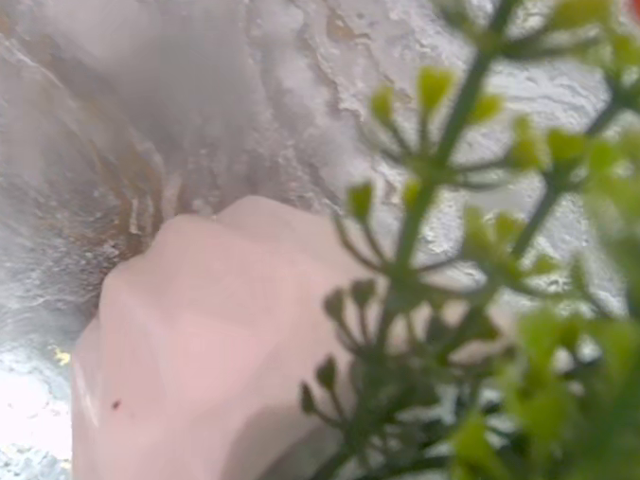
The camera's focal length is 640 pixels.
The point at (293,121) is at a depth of 198 mm.
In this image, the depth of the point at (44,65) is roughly 164 mm.
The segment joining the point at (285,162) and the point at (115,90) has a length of 56 mm.
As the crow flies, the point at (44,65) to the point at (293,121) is 76 mm.
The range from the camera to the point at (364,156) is 209 mm.
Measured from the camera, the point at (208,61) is 184 mm away.
